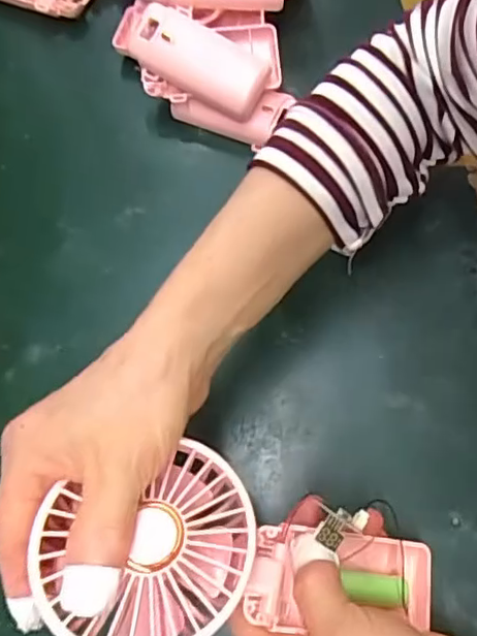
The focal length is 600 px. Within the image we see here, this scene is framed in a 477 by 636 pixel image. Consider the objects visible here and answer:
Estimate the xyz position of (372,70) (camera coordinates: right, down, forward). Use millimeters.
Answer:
(69, -128, 299)

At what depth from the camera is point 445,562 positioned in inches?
12.87

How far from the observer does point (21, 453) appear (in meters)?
0.25

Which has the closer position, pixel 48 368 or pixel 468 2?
pixel 468 2

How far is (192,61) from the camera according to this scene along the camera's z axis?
0.41 m

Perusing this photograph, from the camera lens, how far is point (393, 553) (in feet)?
0.97

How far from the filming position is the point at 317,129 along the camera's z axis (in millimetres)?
292

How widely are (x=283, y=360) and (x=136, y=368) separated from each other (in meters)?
0.13

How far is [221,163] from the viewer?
16.79 inches

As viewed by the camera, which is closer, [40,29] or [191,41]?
[191,41]

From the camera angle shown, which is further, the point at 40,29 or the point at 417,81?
the point at 40,29

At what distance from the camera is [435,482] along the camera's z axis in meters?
0.34

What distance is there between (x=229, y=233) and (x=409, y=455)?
17.4cm

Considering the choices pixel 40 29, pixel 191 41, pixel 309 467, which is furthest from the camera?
pixel 40 29

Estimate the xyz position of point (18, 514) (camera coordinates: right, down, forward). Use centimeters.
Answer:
(-8.4, 7.6, 25.5)

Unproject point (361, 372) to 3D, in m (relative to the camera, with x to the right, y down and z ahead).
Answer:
(0.078, 0.033, 0.368)

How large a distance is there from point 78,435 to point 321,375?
167 mm

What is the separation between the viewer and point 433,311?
1.234 ft

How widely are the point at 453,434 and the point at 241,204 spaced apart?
0.19m

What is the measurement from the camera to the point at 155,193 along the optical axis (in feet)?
1.40

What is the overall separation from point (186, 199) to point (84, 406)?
0.673 feet

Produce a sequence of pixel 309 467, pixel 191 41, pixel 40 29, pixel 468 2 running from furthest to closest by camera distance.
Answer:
pixel 40 29 > pixel 191 41 > pixel 309 467 > pixel 468 2

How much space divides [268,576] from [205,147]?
292 mm
